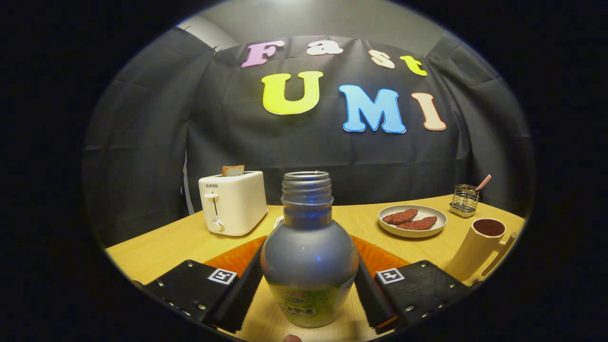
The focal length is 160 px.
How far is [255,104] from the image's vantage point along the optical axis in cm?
61.5

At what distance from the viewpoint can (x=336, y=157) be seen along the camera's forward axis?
62.5 centimetres

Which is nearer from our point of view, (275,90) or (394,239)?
(394,239)

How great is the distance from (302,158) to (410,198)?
55.8 cm

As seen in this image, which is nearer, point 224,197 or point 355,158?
point 224,197

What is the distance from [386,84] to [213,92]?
0.942m

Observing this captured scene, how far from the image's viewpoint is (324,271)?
7.6 centimetres

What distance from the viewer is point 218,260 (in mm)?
88

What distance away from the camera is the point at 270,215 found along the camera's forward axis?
46.2cm

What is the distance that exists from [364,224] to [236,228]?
316mm

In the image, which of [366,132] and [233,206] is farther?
[366,132]

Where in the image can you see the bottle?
[309,256]

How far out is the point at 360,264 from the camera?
92 mm

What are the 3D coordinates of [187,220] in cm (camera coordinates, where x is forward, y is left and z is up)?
(39.0, 40.7, -16.7)

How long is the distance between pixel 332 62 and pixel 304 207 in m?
0.913

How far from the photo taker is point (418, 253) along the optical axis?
0.643 ft

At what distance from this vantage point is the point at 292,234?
9.2 centimetres

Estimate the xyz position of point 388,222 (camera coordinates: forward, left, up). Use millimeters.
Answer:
(342, -204, -130)
